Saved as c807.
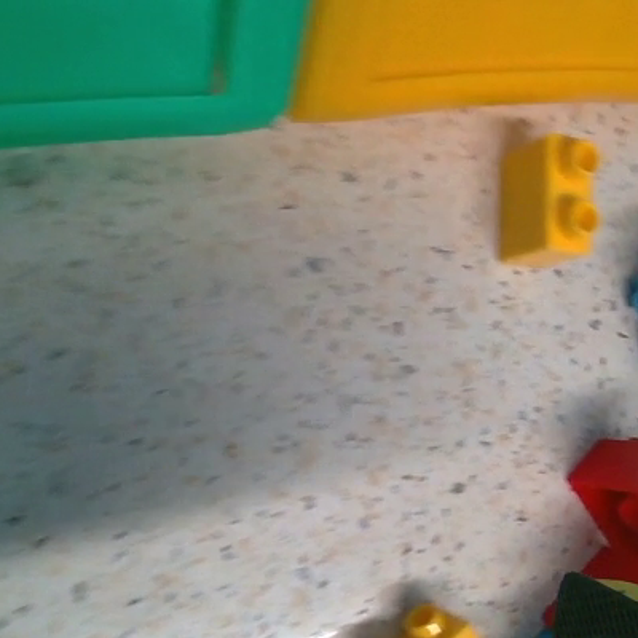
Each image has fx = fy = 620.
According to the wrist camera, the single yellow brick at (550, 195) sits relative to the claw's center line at forty-three millimetres up.
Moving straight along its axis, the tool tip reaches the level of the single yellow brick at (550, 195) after one hundred two millimetres.
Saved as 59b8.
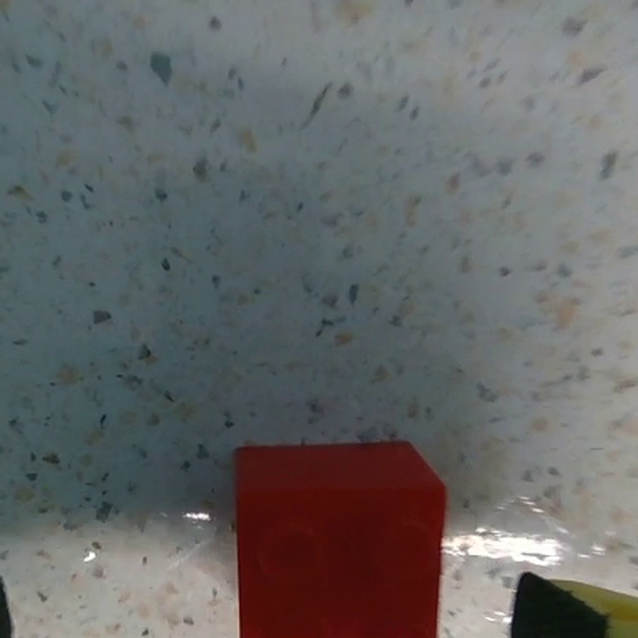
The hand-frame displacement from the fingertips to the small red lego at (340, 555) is twelve millimetres right, eight millimetres up and three millimetres forward.
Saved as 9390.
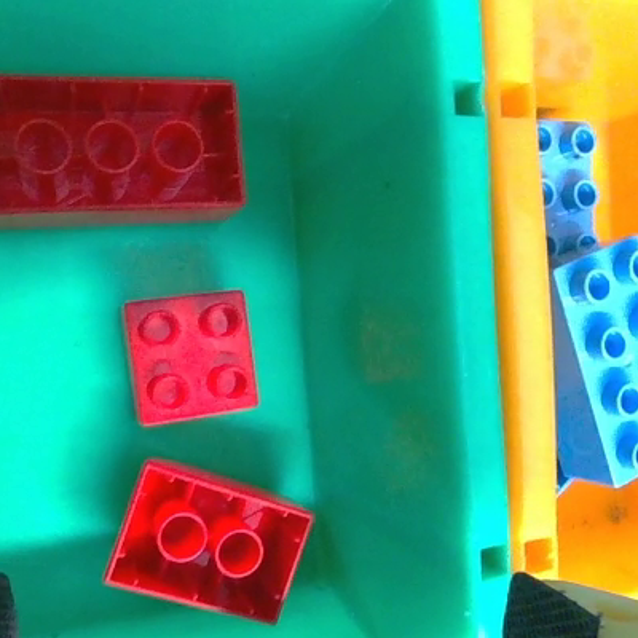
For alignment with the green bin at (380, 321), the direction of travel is right.
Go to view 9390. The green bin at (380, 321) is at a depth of one hundred forty-three millimetres.
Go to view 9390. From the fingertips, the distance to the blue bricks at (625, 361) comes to one hundred thirty-one millimetres.
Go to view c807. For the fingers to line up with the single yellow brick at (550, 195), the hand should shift seventy-six millimetres right.
